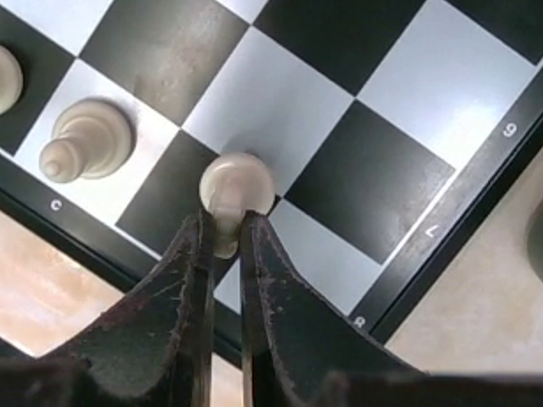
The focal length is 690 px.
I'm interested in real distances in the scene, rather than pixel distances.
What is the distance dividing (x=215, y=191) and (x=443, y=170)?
0.058m

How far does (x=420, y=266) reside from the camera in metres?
0.184

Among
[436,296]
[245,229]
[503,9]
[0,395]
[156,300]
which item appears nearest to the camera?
[0,395]

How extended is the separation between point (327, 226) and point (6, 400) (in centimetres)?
15.0

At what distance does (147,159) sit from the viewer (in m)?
0.177

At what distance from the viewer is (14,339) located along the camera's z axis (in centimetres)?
21.0

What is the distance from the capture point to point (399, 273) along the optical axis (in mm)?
184

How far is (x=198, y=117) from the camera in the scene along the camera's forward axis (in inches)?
6.84

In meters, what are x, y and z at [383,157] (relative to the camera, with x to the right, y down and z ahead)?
(0.028, -0.012, 0.176)

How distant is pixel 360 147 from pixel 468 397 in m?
0.143

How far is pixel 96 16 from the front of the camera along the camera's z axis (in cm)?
16.7

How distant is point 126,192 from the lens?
0.589 ft

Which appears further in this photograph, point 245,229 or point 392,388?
point 245,229

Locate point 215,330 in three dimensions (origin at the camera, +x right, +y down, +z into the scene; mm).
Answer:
(-7, 16, 88)

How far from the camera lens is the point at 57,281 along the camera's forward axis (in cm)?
20.4

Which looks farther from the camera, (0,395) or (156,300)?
(156,300)

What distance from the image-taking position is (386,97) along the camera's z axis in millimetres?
172

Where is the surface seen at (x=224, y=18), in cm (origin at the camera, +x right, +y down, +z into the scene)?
(-1.2, -4.6, 16.7)

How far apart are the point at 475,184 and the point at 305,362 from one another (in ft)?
0.372

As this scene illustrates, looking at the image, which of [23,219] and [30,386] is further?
[23,219]

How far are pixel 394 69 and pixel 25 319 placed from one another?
0.130 meters

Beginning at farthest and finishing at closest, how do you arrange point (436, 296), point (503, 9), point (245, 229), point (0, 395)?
point (436, 296), point (503, 9), point (245, 229), point (0, 395)

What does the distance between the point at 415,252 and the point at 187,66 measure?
7.6 centimetres
